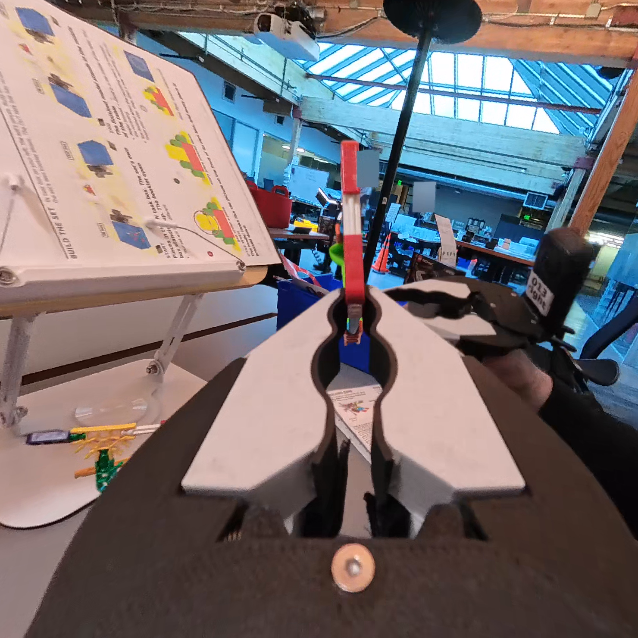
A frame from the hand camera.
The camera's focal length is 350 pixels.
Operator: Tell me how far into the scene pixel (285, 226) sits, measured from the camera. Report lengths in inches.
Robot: I'd estimate 121.2 in.
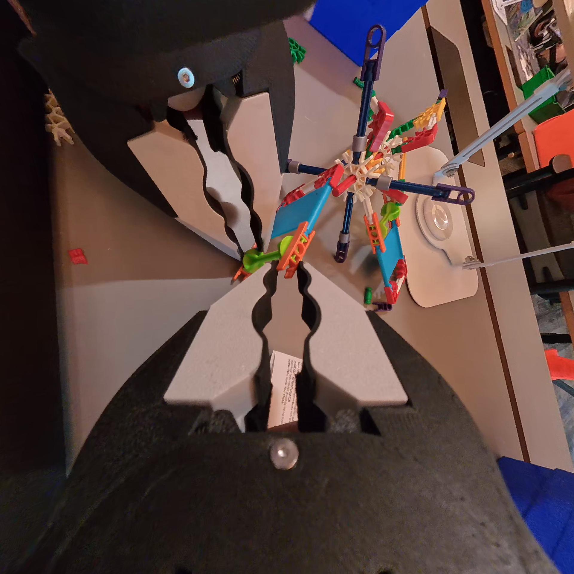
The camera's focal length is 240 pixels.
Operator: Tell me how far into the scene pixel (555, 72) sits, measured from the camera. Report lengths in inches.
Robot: I'd estimate 55.2 in.
